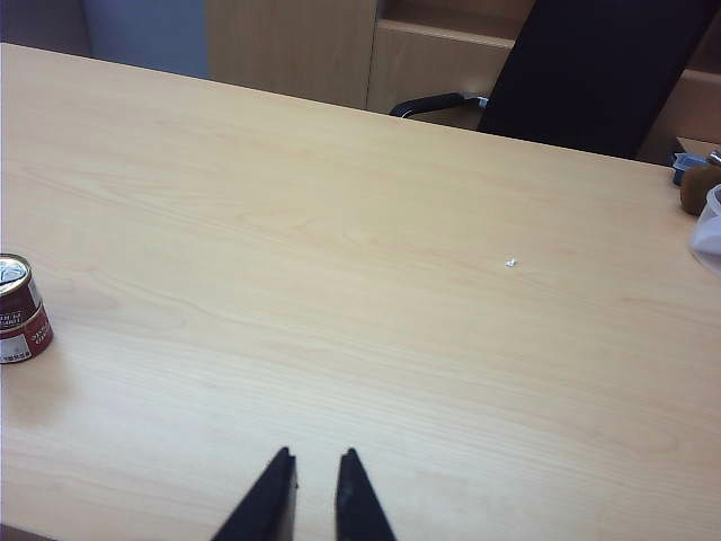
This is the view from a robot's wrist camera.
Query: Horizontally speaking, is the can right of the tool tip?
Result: no
